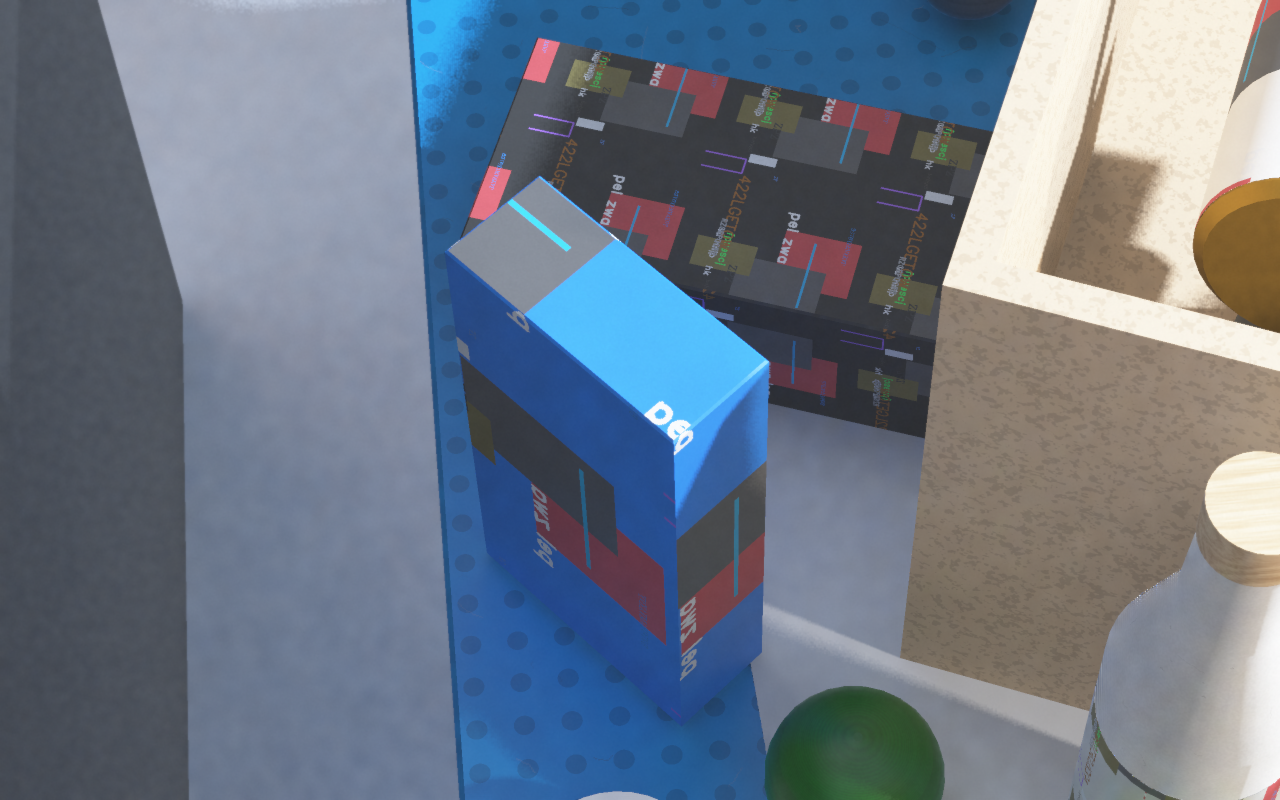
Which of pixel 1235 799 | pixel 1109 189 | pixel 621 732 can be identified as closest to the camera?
pixel 1235 799

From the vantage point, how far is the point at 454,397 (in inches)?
40.35

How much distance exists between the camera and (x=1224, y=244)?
2.949ft

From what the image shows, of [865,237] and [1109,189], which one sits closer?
[865,237]

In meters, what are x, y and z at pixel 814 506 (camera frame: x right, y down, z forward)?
(0.060, 0.037, 0.996)

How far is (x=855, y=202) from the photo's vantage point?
3.241 ft

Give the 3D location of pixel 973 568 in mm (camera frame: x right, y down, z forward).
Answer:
(104, 52, 899)

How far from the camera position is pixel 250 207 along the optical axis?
1898 mm

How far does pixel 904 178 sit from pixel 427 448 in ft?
2.758

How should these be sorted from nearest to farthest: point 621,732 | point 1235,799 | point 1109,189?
1. point 1235,799
2. point 621,732
3. point 1109,189

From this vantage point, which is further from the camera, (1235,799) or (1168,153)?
(1168,153)

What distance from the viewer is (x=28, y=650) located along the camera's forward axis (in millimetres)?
1226

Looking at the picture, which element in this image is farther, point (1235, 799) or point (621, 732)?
point (621, 732)

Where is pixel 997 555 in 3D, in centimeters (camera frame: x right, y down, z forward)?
(11.0, 4.8, 88.8)

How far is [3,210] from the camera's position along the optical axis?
126.3cm

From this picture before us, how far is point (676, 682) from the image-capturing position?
3.043 feet

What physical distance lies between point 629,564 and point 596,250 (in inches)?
4.28

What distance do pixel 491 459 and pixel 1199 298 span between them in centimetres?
27.7

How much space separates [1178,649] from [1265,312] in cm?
18.1

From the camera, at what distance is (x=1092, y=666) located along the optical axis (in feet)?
3.040

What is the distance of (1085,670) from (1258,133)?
18.0cm

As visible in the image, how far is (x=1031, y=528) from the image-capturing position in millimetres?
868
